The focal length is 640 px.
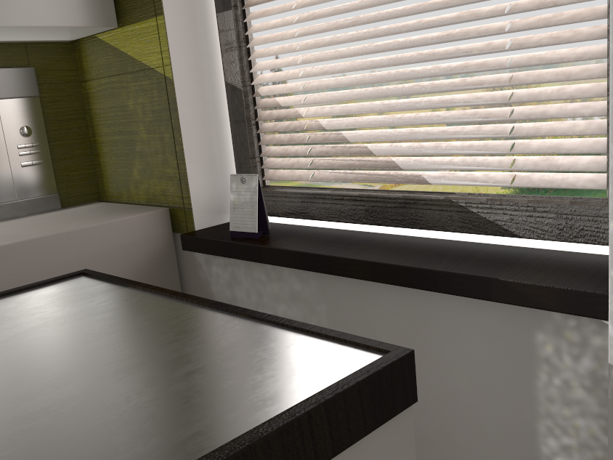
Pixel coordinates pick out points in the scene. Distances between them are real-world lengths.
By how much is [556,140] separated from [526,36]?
0.22 metres

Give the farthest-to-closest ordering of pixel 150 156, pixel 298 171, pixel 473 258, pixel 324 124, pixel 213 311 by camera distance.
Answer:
pixel 150 156, pixel 298 171, pixel 324 124, pixel 473 258, pixel 213 311

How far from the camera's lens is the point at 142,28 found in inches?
74.8

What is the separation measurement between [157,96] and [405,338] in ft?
3.41

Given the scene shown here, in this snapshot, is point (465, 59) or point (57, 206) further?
point (465, 59)

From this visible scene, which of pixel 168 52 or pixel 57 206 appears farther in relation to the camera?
pixel 57 206

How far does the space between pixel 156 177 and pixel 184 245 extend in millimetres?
265

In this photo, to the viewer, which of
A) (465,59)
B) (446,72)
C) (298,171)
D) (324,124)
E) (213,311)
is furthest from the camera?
(465,59)

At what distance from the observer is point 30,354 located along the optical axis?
70cm

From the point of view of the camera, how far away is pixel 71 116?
2224 mm

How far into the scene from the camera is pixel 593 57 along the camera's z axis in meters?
1.20

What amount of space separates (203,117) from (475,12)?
880 mm

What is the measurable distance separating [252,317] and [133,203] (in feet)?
4.98

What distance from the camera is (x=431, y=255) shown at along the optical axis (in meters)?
1.38

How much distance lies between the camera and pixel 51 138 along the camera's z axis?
2.18m

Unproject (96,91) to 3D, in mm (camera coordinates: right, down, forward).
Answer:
(-701, -460, 2174)

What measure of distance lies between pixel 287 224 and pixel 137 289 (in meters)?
0.98

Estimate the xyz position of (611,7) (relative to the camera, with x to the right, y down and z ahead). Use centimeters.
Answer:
(42, -31, 89)

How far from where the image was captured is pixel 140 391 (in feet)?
1.91

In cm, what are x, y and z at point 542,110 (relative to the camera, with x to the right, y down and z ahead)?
(48, -24, 131)

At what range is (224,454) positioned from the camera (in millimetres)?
453

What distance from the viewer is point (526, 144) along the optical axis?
53.1 inches

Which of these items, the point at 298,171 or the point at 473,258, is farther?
the point at 298,171
